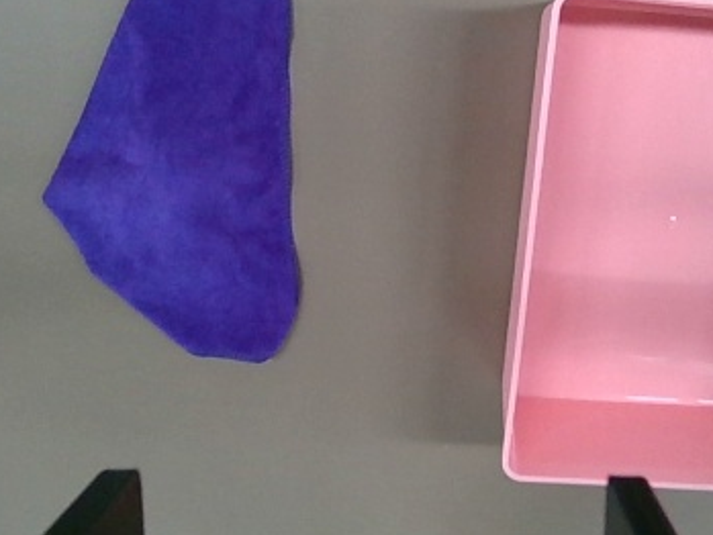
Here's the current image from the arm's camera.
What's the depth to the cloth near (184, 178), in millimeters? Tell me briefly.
Looking through the camera, the cloth near (184, 178) is about 577 mm away.
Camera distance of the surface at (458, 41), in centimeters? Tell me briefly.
The surface at (458, 41) appears at a camera distance of 53.2 cm.
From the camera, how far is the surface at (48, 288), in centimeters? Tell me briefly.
The distance from the camera to the surface at (48, 288) is 62.0 cm.
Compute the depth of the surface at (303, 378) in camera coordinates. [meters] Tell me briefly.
In this image, the depth of the surface at (303, 378) is roughly 0.629 m.
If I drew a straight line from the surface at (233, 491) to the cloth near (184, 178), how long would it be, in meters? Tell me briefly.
As the crow flies, the surface at (233, 491) to the cloth near (184, 178) is 0.262 m.
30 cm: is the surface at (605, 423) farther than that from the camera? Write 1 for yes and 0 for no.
1
